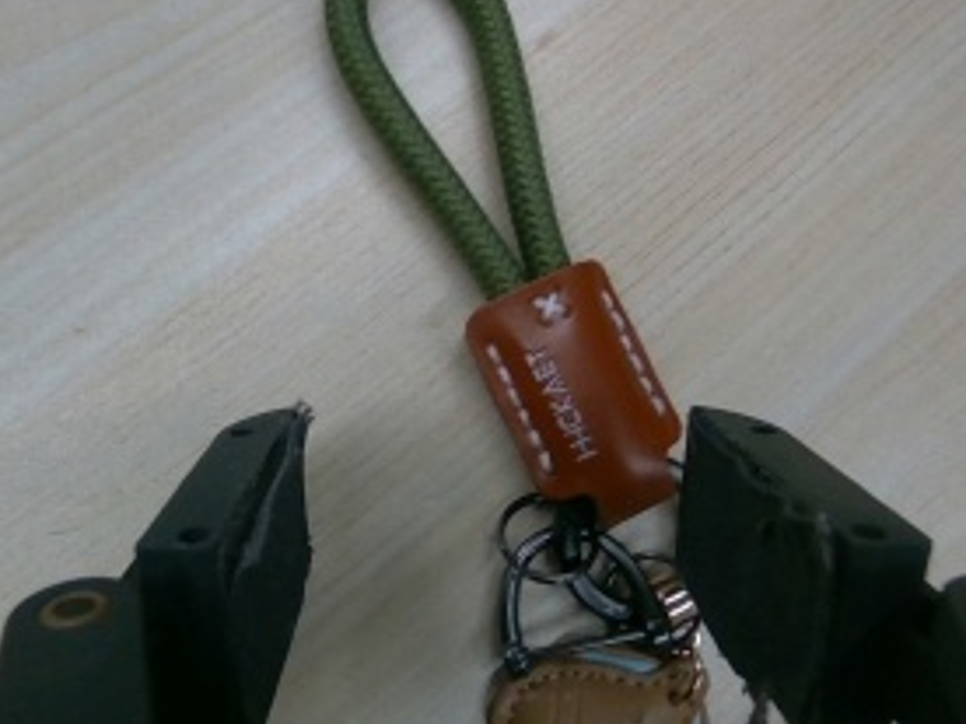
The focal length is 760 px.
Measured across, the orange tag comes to 2.3 centimetres.
